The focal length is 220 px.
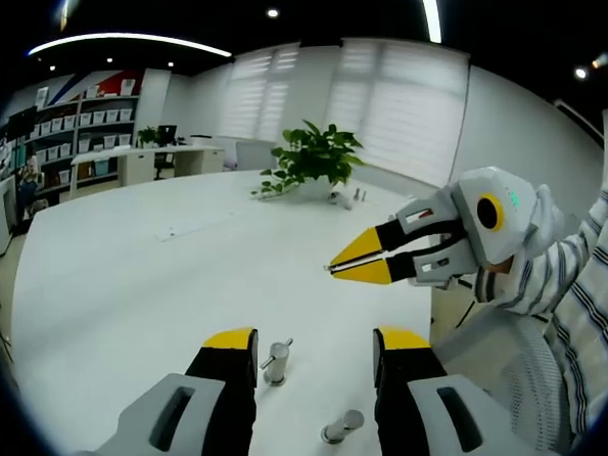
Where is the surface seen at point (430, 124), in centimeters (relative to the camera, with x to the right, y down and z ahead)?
(139.5, -117.6, 190.9)

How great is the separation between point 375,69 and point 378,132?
895mm

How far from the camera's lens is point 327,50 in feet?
7.55

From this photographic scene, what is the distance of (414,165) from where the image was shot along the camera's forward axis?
6.981 ft

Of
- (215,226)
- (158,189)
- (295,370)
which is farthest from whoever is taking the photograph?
(158,189)

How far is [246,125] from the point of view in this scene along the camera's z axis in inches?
130.41

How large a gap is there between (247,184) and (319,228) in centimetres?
53.8

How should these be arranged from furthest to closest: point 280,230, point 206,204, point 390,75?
point 390,75 > point 206,204 > point 280,230

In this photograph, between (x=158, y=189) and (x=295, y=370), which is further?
(x=158, y=189)

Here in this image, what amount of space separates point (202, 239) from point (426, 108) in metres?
2.55

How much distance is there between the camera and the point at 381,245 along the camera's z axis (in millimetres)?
169

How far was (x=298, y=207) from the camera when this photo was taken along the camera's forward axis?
0.85 m

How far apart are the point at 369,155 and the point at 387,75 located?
110.8 cm

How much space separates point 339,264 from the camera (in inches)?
6.95

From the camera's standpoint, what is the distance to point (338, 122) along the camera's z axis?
8.188ft

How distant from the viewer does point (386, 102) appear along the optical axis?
6.946 feet

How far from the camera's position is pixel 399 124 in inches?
83.01

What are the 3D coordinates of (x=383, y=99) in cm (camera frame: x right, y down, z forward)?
(93.1, -154.2, 212.6)

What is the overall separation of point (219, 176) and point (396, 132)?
79.16 inches

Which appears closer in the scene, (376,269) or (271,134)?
(376,269)

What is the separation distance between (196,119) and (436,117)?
15.454ft

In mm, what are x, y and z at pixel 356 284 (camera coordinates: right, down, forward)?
(107, 117, 427)

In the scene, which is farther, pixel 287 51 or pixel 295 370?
pixel 287 51
